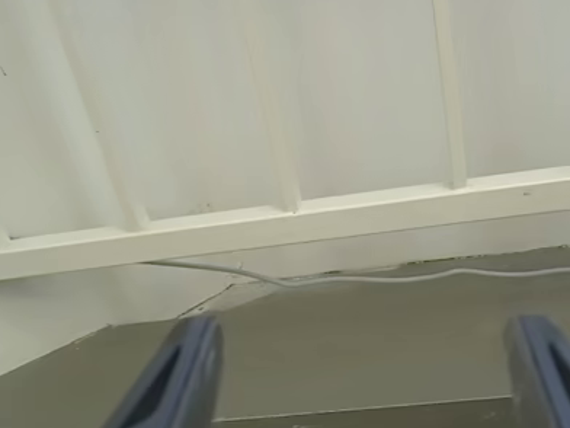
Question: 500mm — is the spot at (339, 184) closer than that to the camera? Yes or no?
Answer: no

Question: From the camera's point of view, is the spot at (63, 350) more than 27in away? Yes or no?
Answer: yes

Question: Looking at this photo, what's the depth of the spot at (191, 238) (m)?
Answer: About 0.867m.

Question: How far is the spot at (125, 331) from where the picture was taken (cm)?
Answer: It's about 107.2cm away.

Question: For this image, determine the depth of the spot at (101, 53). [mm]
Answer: I'd say 1010mm.

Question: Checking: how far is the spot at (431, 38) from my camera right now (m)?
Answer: Close to 0.973m.

